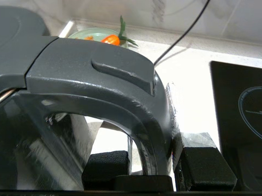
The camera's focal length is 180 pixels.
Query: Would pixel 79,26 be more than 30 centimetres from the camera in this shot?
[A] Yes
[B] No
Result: A
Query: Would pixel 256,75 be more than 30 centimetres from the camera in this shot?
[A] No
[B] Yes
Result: B
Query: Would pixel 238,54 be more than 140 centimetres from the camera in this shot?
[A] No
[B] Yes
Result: A
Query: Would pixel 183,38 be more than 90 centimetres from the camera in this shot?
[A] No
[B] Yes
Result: A
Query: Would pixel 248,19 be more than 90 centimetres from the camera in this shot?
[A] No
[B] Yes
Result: A
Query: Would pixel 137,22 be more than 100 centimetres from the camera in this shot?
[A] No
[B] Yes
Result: A
